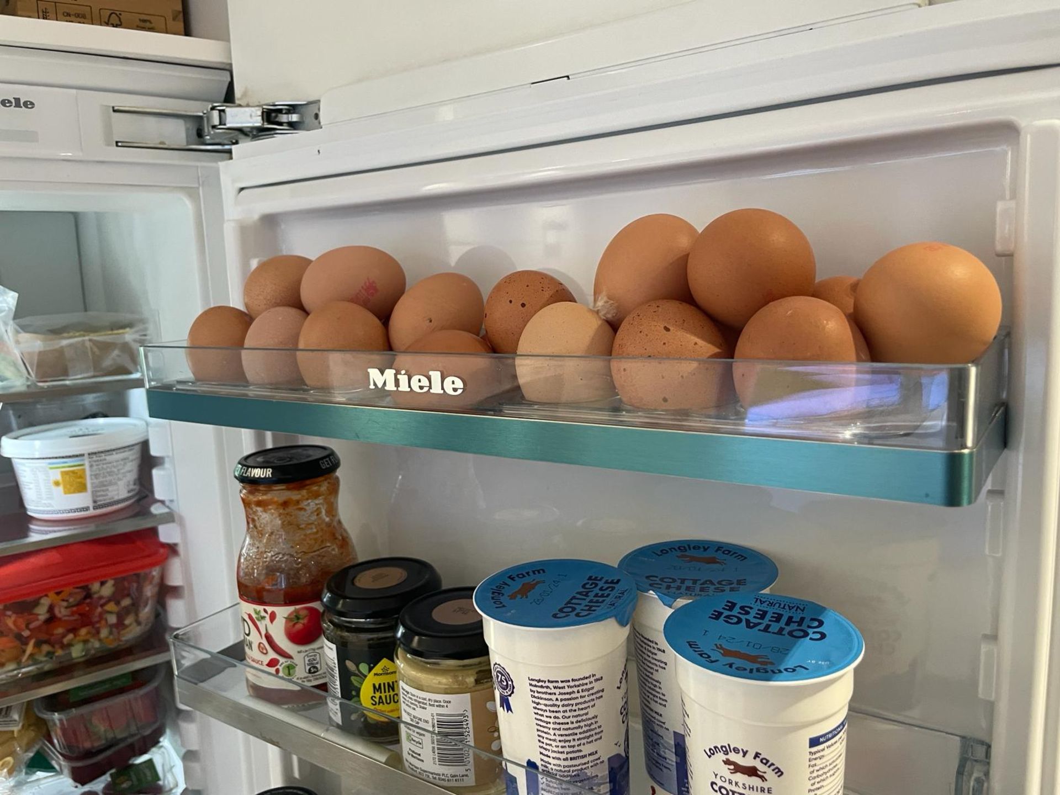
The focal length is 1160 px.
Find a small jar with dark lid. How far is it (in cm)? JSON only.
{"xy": [369, 640], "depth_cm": 64.4}
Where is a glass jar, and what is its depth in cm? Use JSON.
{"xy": [289, 565], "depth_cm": 70.1}
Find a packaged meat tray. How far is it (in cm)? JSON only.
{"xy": [102, 711], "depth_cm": 92.9}
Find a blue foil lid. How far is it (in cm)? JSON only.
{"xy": [764, 638], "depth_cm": 50.4}
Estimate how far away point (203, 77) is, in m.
0.789
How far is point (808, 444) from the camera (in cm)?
47.4
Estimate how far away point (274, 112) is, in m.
0.729
